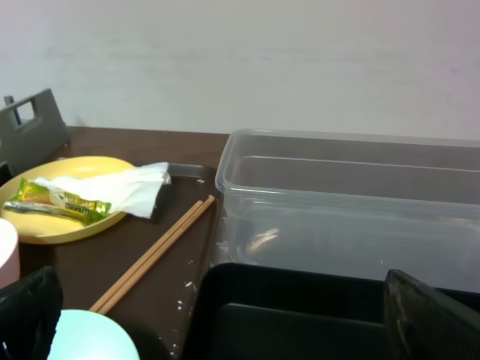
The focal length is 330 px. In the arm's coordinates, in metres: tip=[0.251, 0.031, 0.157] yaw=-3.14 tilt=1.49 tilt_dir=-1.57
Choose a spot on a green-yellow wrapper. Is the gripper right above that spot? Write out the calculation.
Green-yellow wrapper: pixel (36, 199)
Spot straight below the gripper: below the image
Error right in the image: about -0.229 m
Error up in the image: about 0.263 m
Image right, in the arm's axes = (cos(yaw), sin(yaw)) = (cos(-3.14), sin(-3.14)) = (-1.000, -0.002)
Image up, in the arm's axes = (-sin(yaw), cos(yaw)) = (0.002, -1.000)
Move = error right * image right + error up * image up = -0.229 * (-1.000, -0.002) + 0.263 * (0.002, -1.000) = (0.230, -0.263) m
Target = tip + move = (0.251, 0.031) + (0.230, -0.263) = (0.481, -0.232) m
Distance to move = sqrt(0.230^2 + (-0.263)^2) = 0.349 m
Lined up (within 0.02 m)? 0.349 >= 0.02, so no
